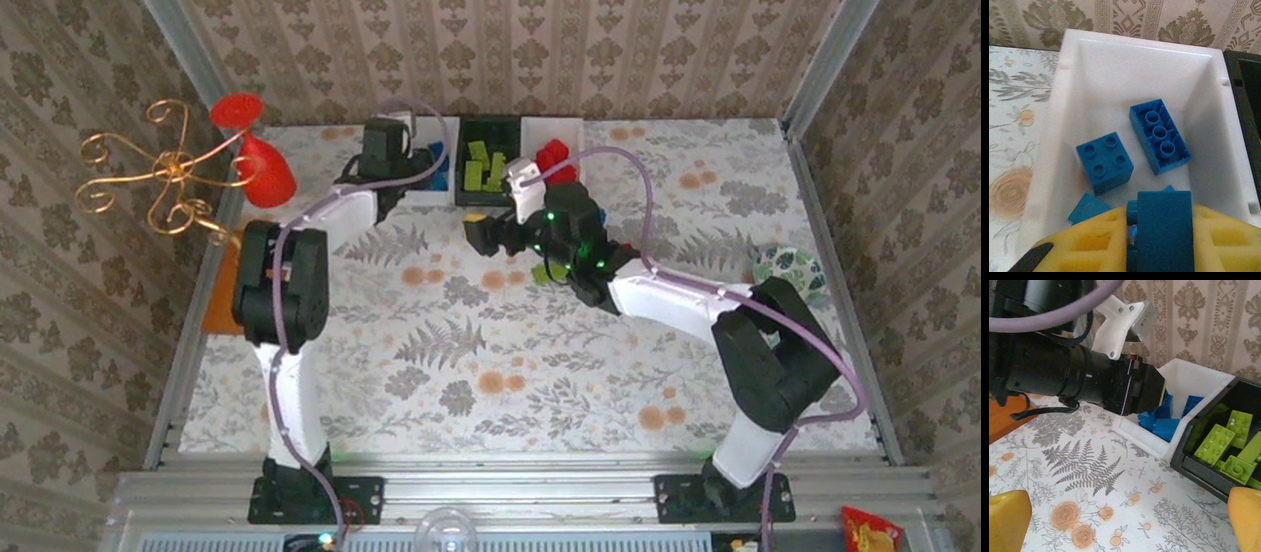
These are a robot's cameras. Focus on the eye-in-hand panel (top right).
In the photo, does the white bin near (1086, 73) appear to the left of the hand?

yes

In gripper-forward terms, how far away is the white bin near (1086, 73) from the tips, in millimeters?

110

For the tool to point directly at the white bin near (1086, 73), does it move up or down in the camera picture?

up

